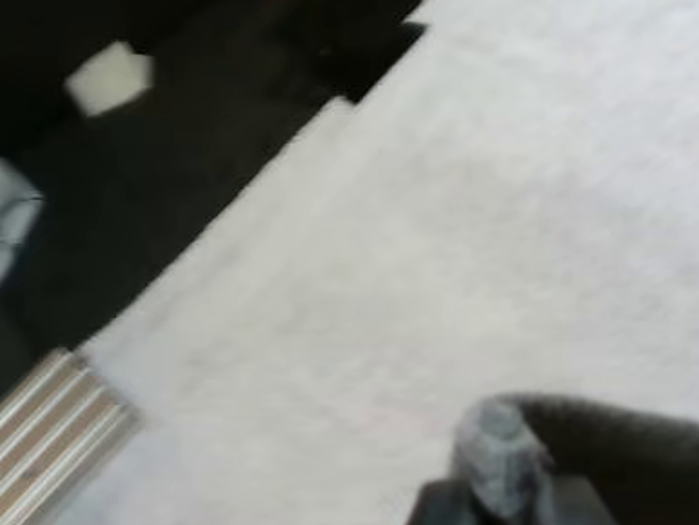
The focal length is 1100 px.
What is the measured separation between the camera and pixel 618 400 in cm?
53.7

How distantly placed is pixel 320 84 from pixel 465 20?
11.8 cm

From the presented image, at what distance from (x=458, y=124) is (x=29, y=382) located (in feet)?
0.98

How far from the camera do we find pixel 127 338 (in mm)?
680

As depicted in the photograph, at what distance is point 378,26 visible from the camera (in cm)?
76.8

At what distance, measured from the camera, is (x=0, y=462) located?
641 millimetres

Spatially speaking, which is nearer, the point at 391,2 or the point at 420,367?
the point at 420,367

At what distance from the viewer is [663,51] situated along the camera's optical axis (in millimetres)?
655

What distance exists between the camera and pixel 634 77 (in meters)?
0.65

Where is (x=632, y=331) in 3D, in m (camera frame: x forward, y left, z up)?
(0.556, -0.145, -0.035)

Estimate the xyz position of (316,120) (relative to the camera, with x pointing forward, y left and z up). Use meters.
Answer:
(0.736, 0.021, 0.093)

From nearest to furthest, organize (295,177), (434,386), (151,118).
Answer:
(434,386), (295,177), (151,118)

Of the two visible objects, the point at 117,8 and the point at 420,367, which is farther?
the point at 117,8

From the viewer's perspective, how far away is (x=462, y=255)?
628 mm

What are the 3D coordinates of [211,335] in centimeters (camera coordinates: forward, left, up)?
(66.0, 8.1, -4.3)

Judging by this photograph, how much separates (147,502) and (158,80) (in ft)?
1.39

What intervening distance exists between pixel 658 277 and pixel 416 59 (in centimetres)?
24.7

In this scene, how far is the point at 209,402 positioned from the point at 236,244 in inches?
4.39

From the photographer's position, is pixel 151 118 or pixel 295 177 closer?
pixel 295 177

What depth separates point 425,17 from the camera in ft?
2.47

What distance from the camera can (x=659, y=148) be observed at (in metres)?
0.62

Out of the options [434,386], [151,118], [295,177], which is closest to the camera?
[434,386]

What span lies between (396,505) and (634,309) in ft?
0.52
